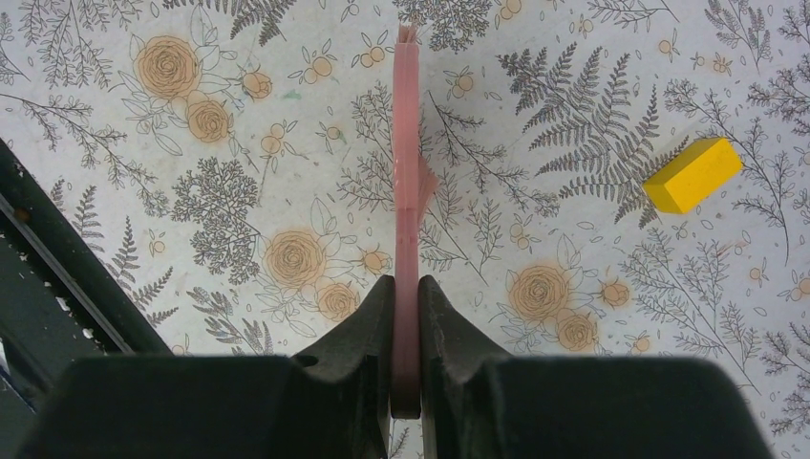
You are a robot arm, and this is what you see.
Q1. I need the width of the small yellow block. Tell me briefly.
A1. I'd put it at 1.2 inches.

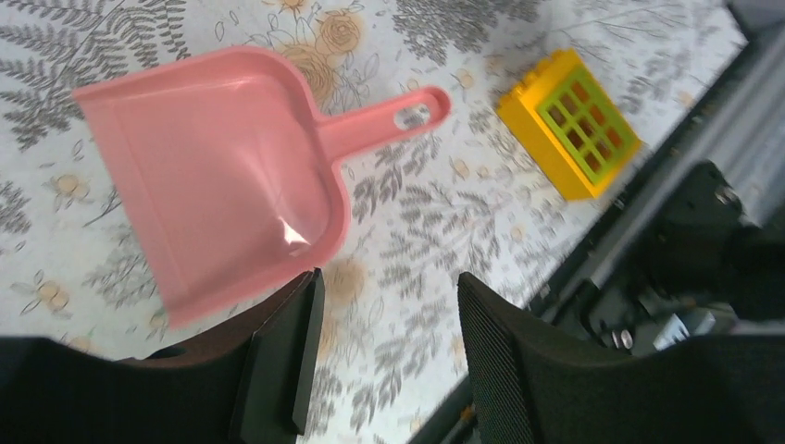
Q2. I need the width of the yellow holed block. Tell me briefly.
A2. I'd put it at 2.7 inches.

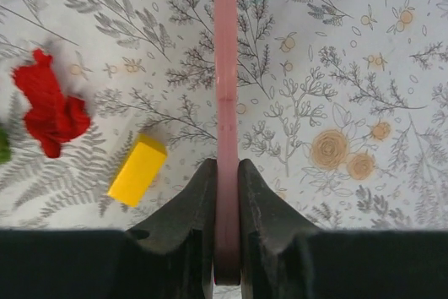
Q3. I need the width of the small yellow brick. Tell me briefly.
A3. I'd put it at 1.0 inches.

